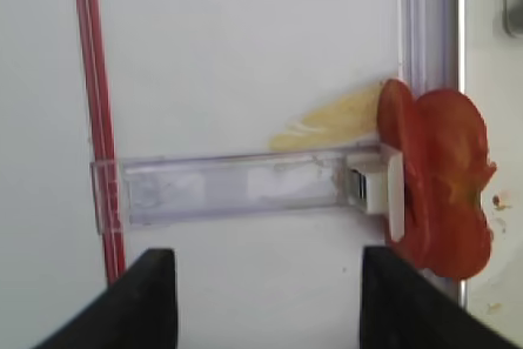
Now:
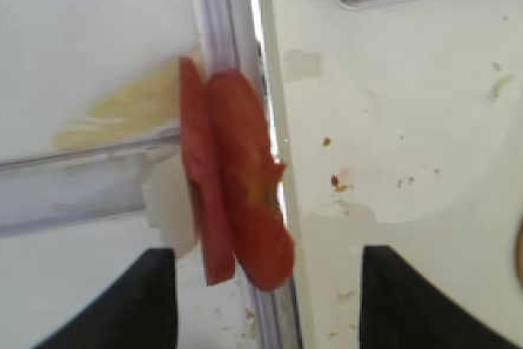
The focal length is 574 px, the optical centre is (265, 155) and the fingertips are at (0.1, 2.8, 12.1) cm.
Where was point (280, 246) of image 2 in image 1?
[482, 240]
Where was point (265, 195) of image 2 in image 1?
[469, 195]
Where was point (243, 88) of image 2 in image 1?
[463, 102]
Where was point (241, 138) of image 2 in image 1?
[450, 144]
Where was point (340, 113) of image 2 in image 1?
[505, 141]
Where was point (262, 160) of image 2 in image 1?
[471, 164]
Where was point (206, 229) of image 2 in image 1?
[415, 219]
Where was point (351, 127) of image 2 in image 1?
[513, 155]
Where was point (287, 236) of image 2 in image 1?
[488, 232]
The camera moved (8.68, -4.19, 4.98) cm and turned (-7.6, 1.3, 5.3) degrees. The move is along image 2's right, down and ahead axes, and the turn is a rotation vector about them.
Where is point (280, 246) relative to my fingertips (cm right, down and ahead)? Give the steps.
Match in image 1: (482, 240)
Lens distortion: small
Corrected for the turn = (482, 240) rotated by (7.6, -1.3, -5.3) degrees = (469, 144)
Shift in x = 469 - 280 = 189 px
Pixels from centre = 469 - 265 = 204 px
Depth = (focal length * move right - pixels from centre * move ahead) / shift = (574 * 8.68 - 204 * 4.98) / 189 = (4982.32 - 1015.92) / 189 = 3966.4 / 189 = 21.0 cm
Right of the camera = (x - centre x) * depth / focal length = (280 - 265) * 21.0 / 574 = 0.5 cm
Down from the camera = (y - centre y) * depth / focal length = (246 - 155) * 21.0 / 574 = 3.3 cm
From the fingertips = (right, down, depth) - fingertips = (0.5, 3.3, 21.0) - (0.1, 2.8, 12.1) = (0.4, 0.5, 8.9) cm
Between the fingers? no
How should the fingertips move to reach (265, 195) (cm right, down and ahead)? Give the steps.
Match in image 1: (469, 195)
Lens distortion: small
Corrected for the turn = (469, 195) rotated by (7.6, -1.3, -5.3) degrees = (454, 101)
Shift in x = 454 - 265 = 189 px
Pixels from centre = 454 - 265 = 189 px
Depth = (focal length * move right - pixels from centre * move ahead) / shift = (574 * 8.68 - 189 * 4.98) / 189 = (4982.32 - 941.22) / 189 = 4041.1 / 189 = 21.4 cm
Right of the camera = (x - centre x) * depth / focal length = (265 - 265) * 21.4 / 574 = 0.0 cm
Down from the camera = (y - centre y) * depth / focal length = (195 - 155) * 21.4 / 574 = 1.5 cm
From the fingertips = (right, down, depth) - fingertips = (0.0, 1.5, 21.4) - (0.1, 2.8, 12.1) = (-0.1, -1.3, 9.3) cm
Between the fingers? no
